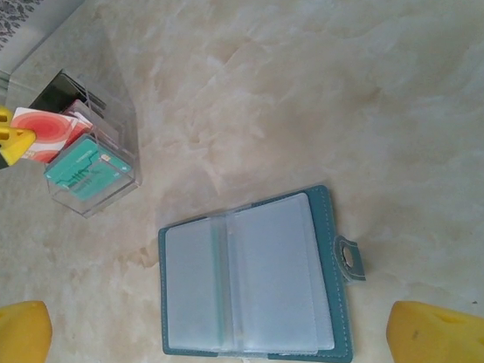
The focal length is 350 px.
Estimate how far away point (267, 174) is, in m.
0.255
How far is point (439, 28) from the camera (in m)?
0.198
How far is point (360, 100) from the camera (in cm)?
22.0
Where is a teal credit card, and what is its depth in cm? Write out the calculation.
Location: (86, 167)
Opposite edges: (67, 149), (104, 189)
Span in the image = sqrt((104 - 67)**2 + (189 - 149)**2) = 54 px
Physical span ~ 6.0 cm
Depth = focal length * physical span / span in the image = 350 * 6.0 / 54 = 38.9 cm
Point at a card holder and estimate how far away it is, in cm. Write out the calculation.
Location: (253, 277)
Opposite edges: (253, 204), (257, 356)
Span in the image = sqrt((257 - 253)**2 + (356 - 204)**2) = 152 px
Physical span ~ 10.2 cm
Depth = focal length * physical span / span in the image = 350 * 10.2 / 152 = 23.5 cm
